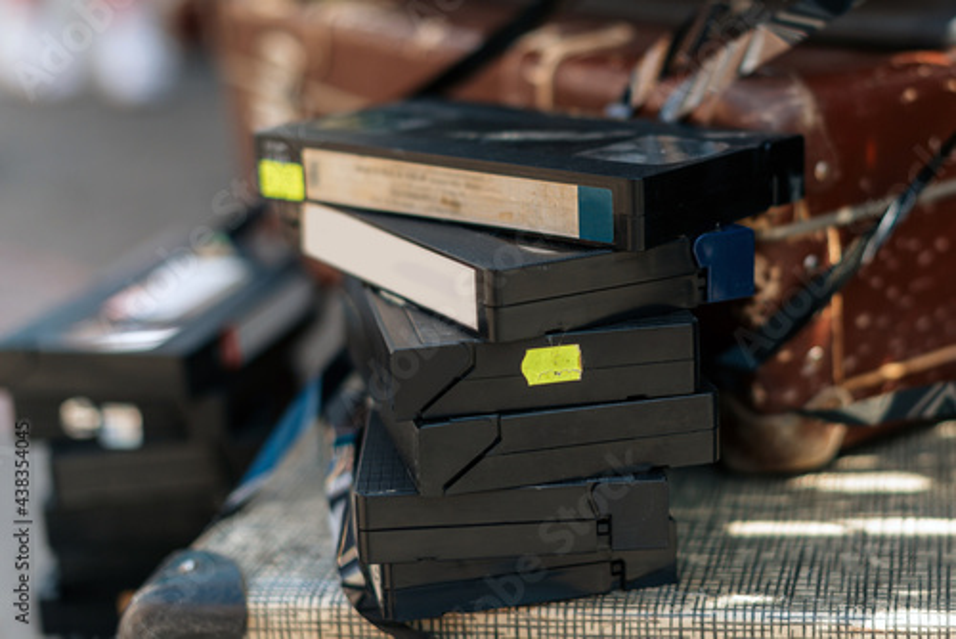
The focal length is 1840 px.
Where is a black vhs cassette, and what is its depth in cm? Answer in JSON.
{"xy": [534, 169], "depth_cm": 66.0}
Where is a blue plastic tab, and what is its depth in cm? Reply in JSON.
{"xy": [727, 263], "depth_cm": 67.1}
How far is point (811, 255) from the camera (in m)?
0.744
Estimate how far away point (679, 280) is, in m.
0.665
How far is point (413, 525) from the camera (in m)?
0.663
